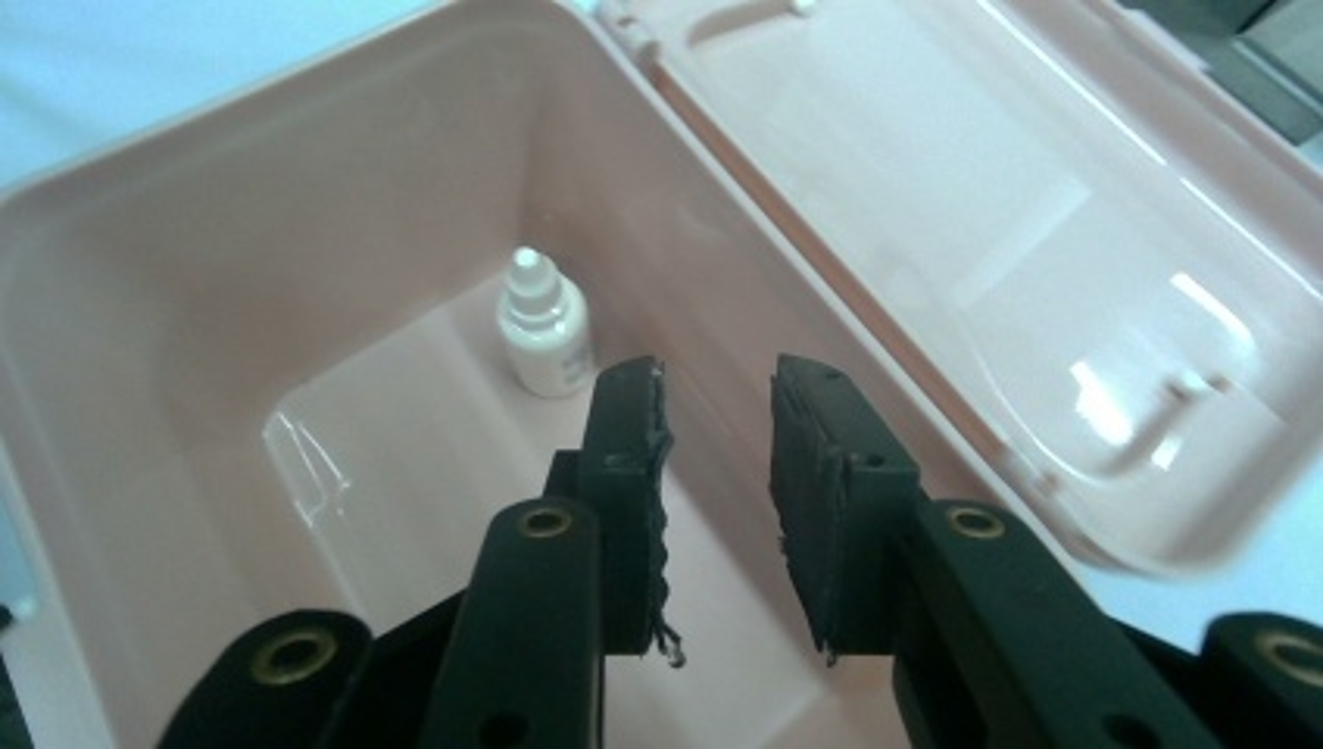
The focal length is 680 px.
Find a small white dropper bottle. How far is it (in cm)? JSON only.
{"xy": [541, 329], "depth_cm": 21.9}
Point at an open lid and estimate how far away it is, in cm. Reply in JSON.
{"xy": [1000, 235], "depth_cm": 21.0}
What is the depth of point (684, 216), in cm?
19.2
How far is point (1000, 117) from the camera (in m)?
0.227
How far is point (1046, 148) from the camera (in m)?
0.223
